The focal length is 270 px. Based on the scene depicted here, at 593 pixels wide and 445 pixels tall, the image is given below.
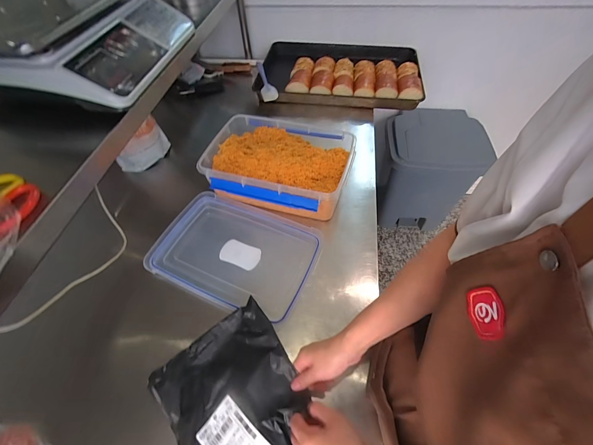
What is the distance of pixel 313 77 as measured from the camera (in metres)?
0.99

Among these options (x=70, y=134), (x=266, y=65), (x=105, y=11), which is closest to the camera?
(x=70, y=134)

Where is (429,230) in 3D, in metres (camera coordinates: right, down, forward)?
(0.795, 0.049, 1.623)

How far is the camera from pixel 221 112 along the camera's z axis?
4.118 feet

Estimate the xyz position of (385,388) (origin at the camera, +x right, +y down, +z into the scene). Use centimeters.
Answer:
(12.7, 23.7, 38.8)

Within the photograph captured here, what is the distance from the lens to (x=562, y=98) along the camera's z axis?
196mm

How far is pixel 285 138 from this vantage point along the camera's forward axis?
2.438ft

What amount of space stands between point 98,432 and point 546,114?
0.93 m

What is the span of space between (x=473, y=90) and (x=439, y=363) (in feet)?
4.53

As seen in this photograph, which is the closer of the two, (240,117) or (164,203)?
(240,117)

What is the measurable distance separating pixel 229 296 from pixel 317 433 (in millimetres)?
317

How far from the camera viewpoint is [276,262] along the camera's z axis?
0.65m

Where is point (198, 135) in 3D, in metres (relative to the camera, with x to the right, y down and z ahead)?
(-0.487, -0.432, 1.348)

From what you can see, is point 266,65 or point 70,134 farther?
point 266,65

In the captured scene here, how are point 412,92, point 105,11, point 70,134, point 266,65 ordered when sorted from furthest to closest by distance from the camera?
point 266,65 > point 412,92 > point 105,11 > point 70,134

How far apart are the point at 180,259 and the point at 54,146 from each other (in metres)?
0.33

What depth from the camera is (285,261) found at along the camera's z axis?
0.65 m

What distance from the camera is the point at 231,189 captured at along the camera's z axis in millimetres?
675

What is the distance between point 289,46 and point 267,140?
29.02 inches

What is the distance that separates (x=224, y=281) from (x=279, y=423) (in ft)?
0.96

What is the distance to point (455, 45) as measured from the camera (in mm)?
1096

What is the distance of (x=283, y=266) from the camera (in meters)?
0.64

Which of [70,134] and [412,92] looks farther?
[412,92]
